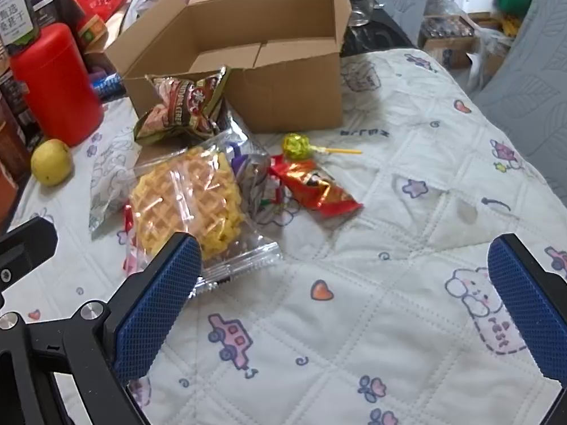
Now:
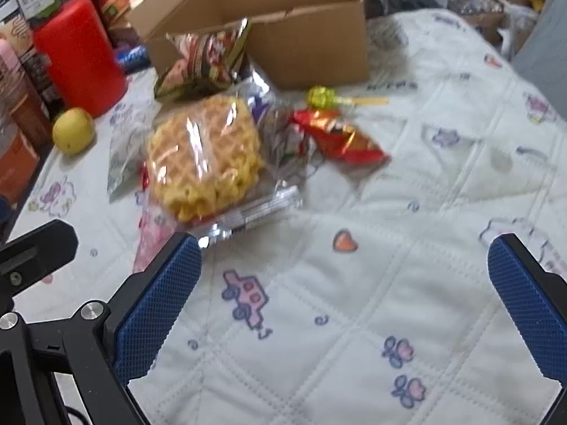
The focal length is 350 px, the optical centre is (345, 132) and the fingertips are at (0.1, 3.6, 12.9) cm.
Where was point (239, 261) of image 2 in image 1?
[223, 306]
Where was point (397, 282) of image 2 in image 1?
[369, 328]
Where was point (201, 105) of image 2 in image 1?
[182, 157]
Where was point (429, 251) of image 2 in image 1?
[399, 302]
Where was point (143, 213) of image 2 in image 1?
[128, 256]
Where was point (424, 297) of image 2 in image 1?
[395, 342]
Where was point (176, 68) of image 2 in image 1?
[156, 113]
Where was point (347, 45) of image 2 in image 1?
[322, 92]
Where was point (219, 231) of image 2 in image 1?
[204, 283]
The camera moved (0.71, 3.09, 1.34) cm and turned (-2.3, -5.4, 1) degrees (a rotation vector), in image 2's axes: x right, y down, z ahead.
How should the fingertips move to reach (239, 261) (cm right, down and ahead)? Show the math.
Match in image 1: (223, 306)
Lens distortion: too large to triangulate
Estimated depth ≈ 22.3 cm
Right of the camera ≈ -7.3 cm
Down from the camera ≈ 9.0 cm
Offset = (right, down, depth) - fingertips = (-7.3, 9.0, 22.3) - (0.1, 3.6, 12.9) = (-7.4, 5.4, 9.4) cm
Between the fingers? no
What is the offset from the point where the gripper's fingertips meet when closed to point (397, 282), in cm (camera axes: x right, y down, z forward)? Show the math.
Match in image 1: (369, 328)
Lens distortion: too large to triangulate
Estimated depth ≈ 19.3 cm
Right of the camera ≈ 3.1 cm
Down from the camera ≈ 8.9 cm
Offset = (right, down, depth) - fingertips = (3.1, 8.9, 19.3) - (0.1, 3.6, 12.9) = (3.0, 5.3, 6.4) cm
Between the fingers? no
